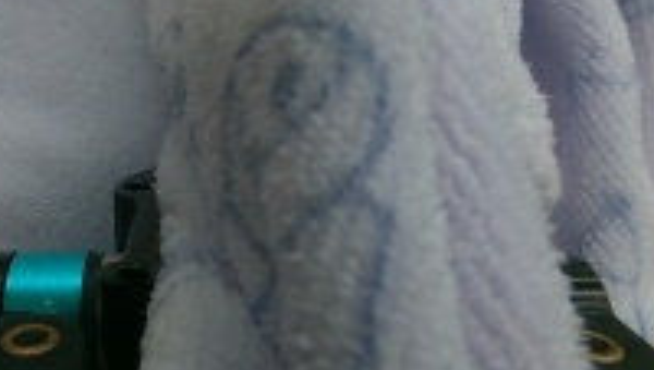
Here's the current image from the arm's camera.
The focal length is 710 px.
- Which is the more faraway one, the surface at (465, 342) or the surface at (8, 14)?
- The surface at (8, 14).
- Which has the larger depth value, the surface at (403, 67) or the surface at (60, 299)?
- The surface at (60, 299).
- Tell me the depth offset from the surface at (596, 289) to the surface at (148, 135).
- 2.5 cm.
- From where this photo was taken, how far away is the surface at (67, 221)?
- 11.2 cm.
